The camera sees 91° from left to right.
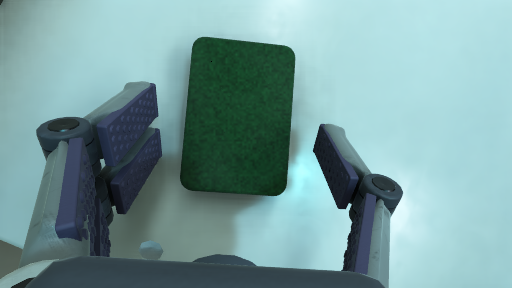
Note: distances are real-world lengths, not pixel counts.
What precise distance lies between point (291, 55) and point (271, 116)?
41mm

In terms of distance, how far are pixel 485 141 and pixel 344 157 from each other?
0.168m

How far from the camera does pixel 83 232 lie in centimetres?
5.8

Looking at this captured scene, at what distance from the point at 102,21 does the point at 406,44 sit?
23.0cm

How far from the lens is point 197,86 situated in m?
0.152

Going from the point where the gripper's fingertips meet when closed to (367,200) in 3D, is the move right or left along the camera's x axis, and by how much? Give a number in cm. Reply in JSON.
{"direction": "right", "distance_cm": 4.9}

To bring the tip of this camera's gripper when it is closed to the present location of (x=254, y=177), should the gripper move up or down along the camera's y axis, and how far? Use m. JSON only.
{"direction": "down", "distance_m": 0.022}

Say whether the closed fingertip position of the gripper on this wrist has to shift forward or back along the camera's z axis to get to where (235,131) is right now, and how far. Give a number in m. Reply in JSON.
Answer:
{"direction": "forward", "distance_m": 0.020}

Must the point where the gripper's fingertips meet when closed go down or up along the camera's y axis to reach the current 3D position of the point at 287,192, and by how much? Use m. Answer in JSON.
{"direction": "down", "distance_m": 0.038}

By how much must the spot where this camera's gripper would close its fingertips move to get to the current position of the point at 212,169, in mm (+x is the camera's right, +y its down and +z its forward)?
(-17, 17, 18)

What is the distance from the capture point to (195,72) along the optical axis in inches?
6.02

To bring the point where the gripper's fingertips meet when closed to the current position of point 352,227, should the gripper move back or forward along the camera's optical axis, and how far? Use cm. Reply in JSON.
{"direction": "back", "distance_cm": 4.1}

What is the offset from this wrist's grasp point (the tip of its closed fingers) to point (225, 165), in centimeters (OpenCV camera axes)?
(-0.9, 1.5, 1.9)

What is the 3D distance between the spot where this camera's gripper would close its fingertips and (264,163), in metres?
0.029

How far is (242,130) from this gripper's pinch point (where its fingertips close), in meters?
0.022

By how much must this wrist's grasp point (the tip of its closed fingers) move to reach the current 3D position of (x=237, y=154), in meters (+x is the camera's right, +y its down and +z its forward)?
(-0.002, 0.008, 0.020)

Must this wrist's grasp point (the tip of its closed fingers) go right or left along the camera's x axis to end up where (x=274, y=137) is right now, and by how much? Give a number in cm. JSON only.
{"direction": "right", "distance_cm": 2.1}

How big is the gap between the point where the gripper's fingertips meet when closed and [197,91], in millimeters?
44

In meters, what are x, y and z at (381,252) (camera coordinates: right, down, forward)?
(0.037, 0.032, 0.074)

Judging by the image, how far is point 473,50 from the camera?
0.203 m
